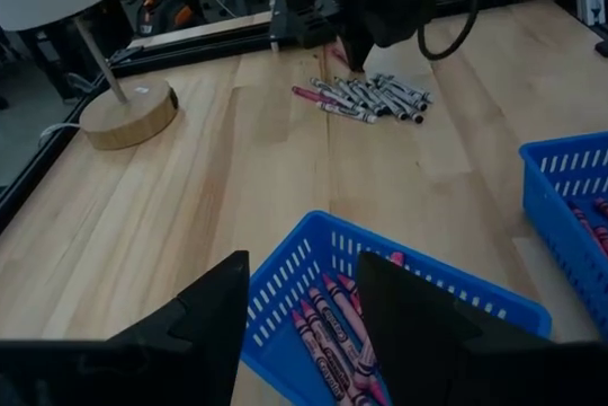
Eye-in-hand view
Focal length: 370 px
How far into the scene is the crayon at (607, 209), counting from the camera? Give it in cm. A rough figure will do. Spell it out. twenty-seven centimetres
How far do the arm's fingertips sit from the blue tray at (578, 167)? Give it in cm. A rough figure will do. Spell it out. twenty-eight centimetres
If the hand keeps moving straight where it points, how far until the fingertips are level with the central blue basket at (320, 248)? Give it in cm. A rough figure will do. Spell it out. fifteen centimetres
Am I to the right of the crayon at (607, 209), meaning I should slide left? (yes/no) no
